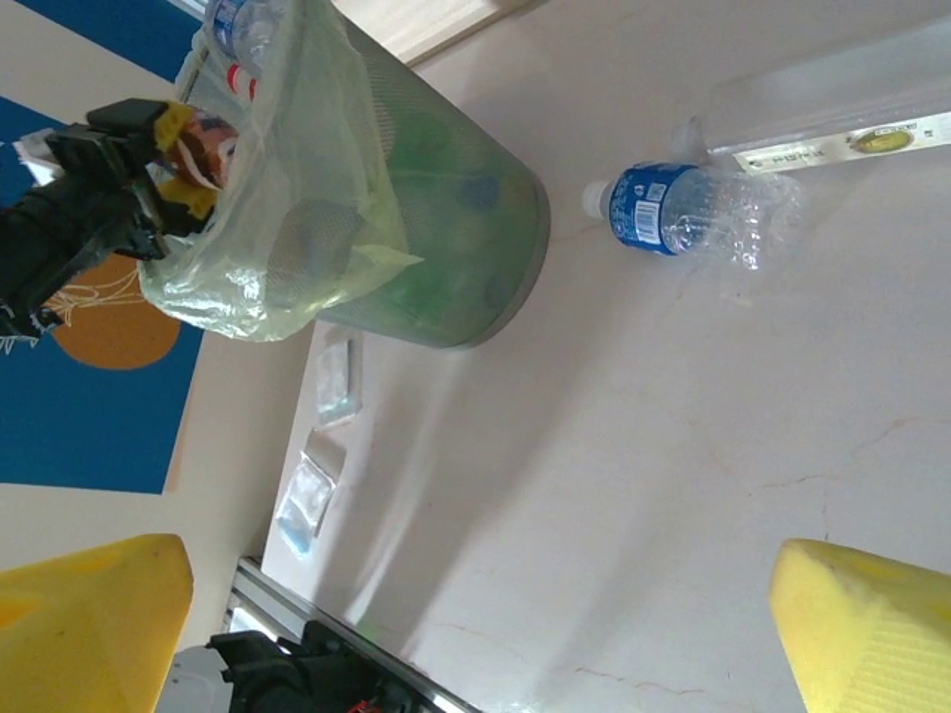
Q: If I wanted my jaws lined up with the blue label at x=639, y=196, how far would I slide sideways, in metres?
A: Maybe 0.112 m right.
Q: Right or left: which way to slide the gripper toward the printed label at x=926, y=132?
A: Easy: right.
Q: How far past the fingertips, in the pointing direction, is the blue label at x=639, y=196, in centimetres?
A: 34.7 cm more.
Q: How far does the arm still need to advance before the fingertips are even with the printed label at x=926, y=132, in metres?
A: 0.276 m forward.
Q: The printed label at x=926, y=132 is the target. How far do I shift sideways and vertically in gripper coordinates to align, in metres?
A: It's 0.248 m right and 0.039 m up in the gripper's frame.
